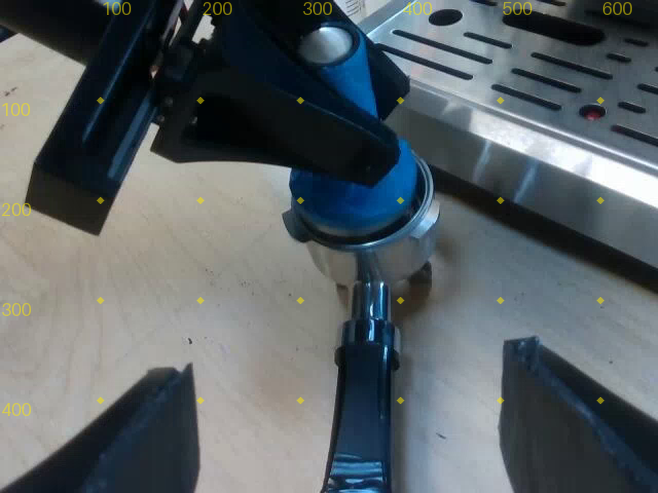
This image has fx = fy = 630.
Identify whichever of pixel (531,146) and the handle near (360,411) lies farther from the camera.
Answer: pixel (531,146)
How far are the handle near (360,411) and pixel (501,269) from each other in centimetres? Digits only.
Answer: 11.2
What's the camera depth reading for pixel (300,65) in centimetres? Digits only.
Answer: 19.6
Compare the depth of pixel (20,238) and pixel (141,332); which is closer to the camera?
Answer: pixel (141,332)
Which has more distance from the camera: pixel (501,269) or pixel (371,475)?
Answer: pixel (501,269)
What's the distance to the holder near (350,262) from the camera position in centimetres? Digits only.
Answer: 25.1
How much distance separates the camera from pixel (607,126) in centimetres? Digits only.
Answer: 27.0
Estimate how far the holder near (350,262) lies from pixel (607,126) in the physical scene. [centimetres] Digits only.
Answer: 12.6
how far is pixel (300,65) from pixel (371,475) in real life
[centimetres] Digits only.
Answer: 13.8
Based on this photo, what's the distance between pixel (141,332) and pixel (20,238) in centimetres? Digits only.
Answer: 12.7
